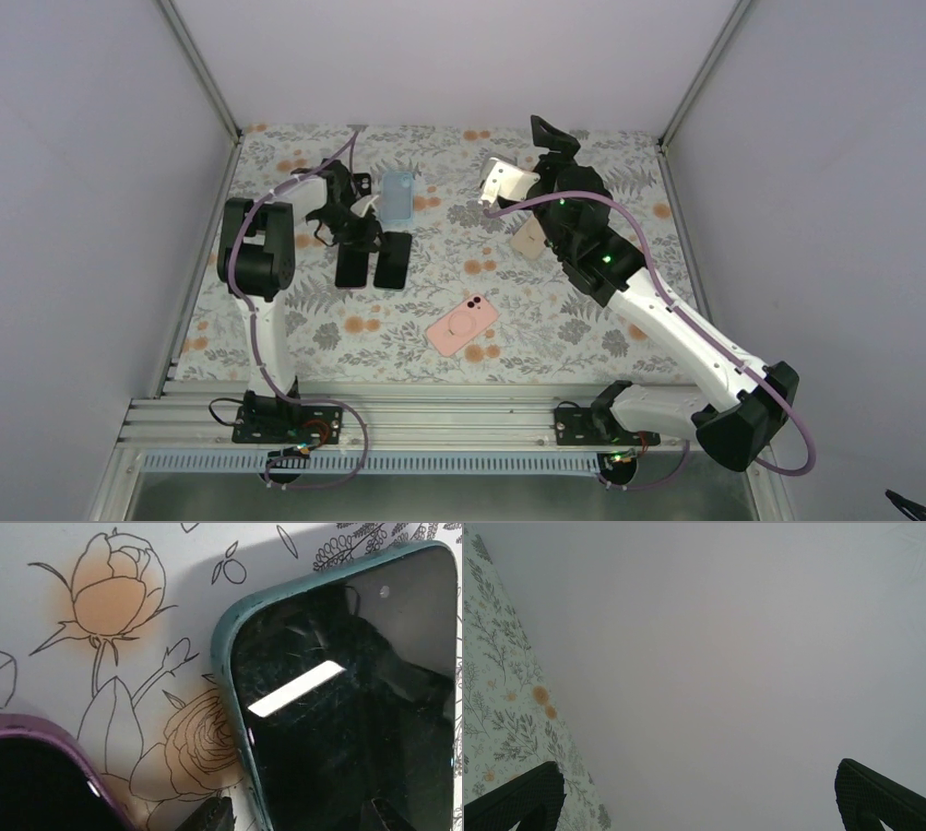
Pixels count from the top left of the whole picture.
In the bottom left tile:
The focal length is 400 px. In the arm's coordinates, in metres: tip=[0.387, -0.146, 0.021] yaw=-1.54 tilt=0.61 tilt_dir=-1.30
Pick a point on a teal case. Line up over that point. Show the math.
Teal case: pixel (222, 655)
Where the gripper would land: (294, 815)
Offset right in the picture: about -0.016 m
Offset up in the picture: about 0.043 m
Picture right, in the arm's axes = (cos(yaw), sin(yaw)) = (cos(-1.54), sin(-1.54)) = (0.031, -1.000)
Picture up, in the arm's axes = (-sin(yaw), cos(yaw)) = (1.000, 0.031)
Move = offset right * picture right + offset up * picture up = -0.016 * (0.031, -1.000) + 0.043 * (1.000, 0.031) = (0.043, 0.017) m
Goal = tip + move = (0.387, -0.146) + (0.043, 0.017) = (0.430, -0.129) m
Distance to move = sqrt(0.043^2 + 0.017^2) = 0.046 m
Lined up before moving (within 0.02 m)? 0.046 >= 0.02, so no
